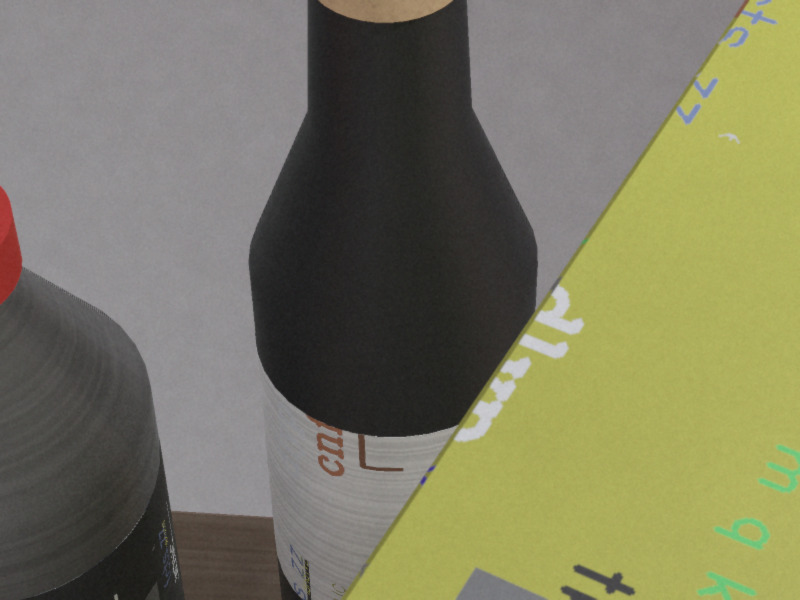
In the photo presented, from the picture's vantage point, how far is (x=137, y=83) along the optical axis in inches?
73.22

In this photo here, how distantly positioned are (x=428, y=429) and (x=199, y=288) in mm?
1271

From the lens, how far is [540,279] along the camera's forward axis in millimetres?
1700

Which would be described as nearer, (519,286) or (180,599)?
(519,286)

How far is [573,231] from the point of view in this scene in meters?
1.735

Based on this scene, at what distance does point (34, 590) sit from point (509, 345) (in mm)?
107

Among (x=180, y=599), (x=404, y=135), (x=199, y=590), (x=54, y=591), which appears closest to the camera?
(x=404, y=135)

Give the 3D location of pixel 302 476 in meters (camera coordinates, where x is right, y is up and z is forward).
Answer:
(-0.021, -0.038, 0.463)

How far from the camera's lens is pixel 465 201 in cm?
41.2

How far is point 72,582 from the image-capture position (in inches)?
16.78

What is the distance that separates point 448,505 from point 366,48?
0.588ft

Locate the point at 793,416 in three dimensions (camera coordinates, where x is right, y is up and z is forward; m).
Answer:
(0.041, -0.012, 0.222)

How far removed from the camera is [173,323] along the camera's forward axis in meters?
1.674

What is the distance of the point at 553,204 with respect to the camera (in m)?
1.755

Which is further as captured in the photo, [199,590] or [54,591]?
[199,590]

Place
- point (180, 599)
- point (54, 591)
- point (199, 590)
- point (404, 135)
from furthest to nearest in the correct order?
1. point (199, 590)
2. point (180, 599)
3. point (54, 591)
4. point (404, 135)

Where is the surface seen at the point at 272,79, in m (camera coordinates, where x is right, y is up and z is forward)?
(-0.111, 0.192, 1.861)

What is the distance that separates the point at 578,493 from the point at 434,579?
0.059 ft

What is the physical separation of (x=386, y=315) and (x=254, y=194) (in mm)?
1358

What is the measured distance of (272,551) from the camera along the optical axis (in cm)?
56.1

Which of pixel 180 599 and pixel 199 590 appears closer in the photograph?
pixel 180 599

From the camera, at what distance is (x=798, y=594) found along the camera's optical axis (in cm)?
20.8
